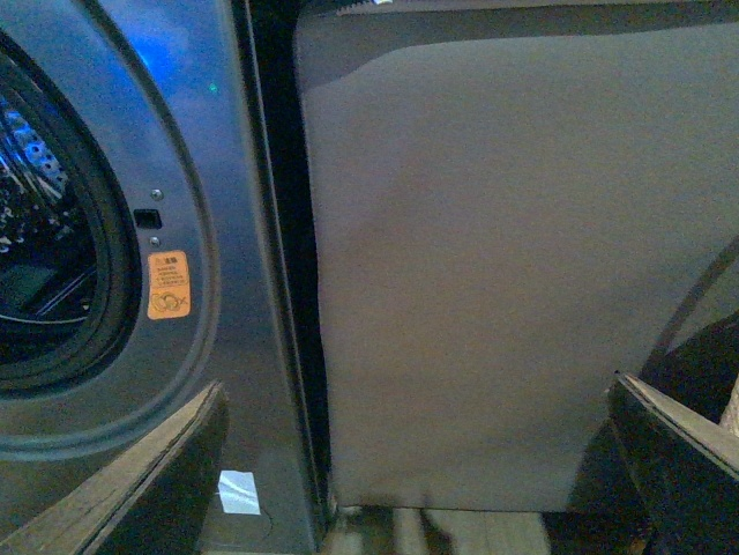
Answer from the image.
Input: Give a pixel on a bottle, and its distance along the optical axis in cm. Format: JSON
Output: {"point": null, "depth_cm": null}
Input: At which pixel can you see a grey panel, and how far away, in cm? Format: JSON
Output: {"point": [508, 266], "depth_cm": 31.9}
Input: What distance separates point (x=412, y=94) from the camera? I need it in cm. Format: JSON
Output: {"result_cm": 26.5}
